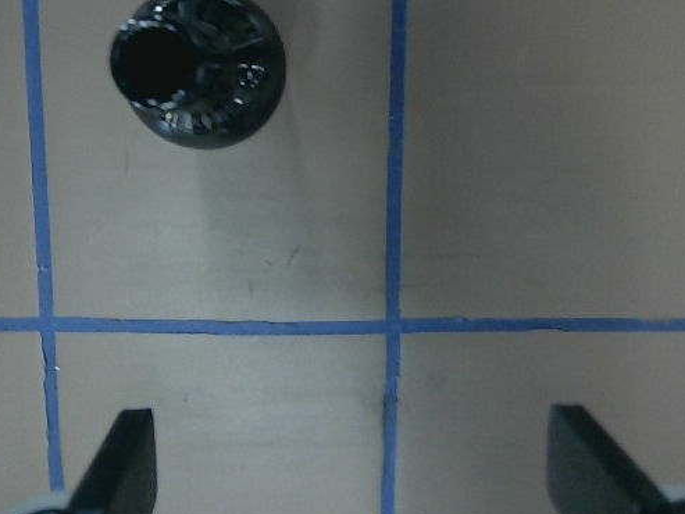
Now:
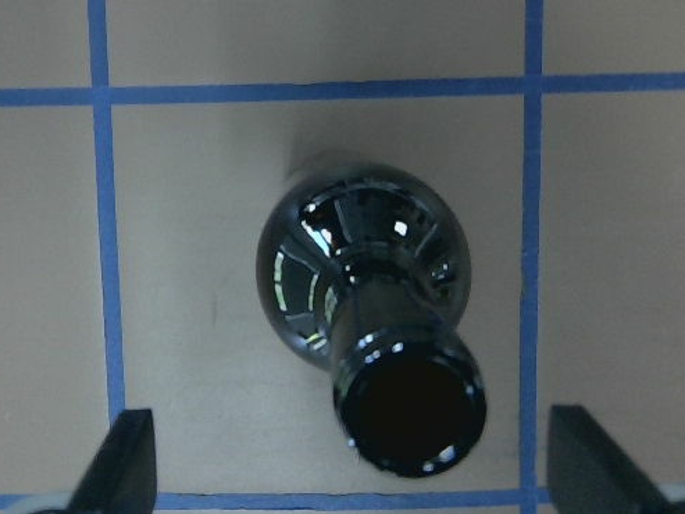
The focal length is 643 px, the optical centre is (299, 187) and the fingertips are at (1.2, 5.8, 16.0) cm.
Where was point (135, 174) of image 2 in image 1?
[58, 38]
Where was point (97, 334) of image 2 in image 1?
[26, 176]
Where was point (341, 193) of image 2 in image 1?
out of view
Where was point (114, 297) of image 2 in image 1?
[40, 144]
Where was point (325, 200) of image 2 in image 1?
[171, 2]
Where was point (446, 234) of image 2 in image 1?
[270, 49]
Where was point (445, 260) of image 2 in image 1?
[260, 61]
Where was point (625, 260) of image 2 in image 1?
[477, 126]
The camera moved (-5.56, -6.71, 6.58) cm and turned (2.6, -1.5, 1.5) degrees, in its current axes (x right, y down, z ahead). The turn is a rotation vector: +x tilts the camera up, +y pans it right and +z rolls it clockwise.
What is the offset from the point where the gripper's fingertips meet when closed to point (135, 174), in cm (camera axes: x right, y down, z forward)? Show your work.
Same point in image 1: (58, 38)
Lens distortion: small
Without the rotation = (58, 38) rotated by (-2.6, 1.5, -1.5) degrees = (76, 76)
Disparity in y = 76 − 174 = -98 px
Pixels from centre = 76 − 187 = -111 px
Depth = (focal length × move down − pixels from centre × move ahead) / disparity = (643 × (-6.71) − (-111) × 6.58) / (-98) = (-4314.53 − (-730.38)) / (-98) = -3584.15 / (-98) = 36.6 cm
Right of the camera = (x − centre x) × depth / focal length = (135 − 299) × 36.6 / 643 = -9.3 cm
Down from the camera = (y − centre y) × depth / focal length = (174 − 187) × 36.6 / 643 = -0.7 cm
From the fingertips = (right, down, depth) − fingertips = (-9.3, -0.7, 36.6) − (1.2, 5.8, 16.0) = (-10.5, -6.5, 20.6) cm
Would the fingertips close on that exact spot? no
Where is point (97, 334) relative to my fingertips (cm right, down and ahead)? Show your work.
Same point in image 1: (26, 176)
Lens distortion: small
Without the rotation = (26, 176) rotated by (-2.6, 1.5, -1.5) degrees = (46, 212)
Disparity in y = 212 − 334 = -122 px
Pixels from centre = 212 − 187 = 25 px
Depth = (focal length × move down − pixels from centre × move ahead) / disparity = (643 × (-6.71) − 25 × 6.58) / (-122) = (-4314.53 − 164.5) / (-122) = -4479.03 / (-122) = 36.7 cm
Right of the camera = (x − centre x) × depth / focal length = (97 − 299) × 36.7 / 643 = -11.5 cm
Down from the camera = (y − centre y) × depth / focal length = (334 − 187) × 36.7 / 643 = 8.4 cm
From the fingertips = (right, down, depth) − fingertips = (-11.5, 8.4, 36.7) − (1.2, 5.8, 16.0) = (-12.7, 2.6, 20.7) cm
Would the fingertips close on that exact spot? no
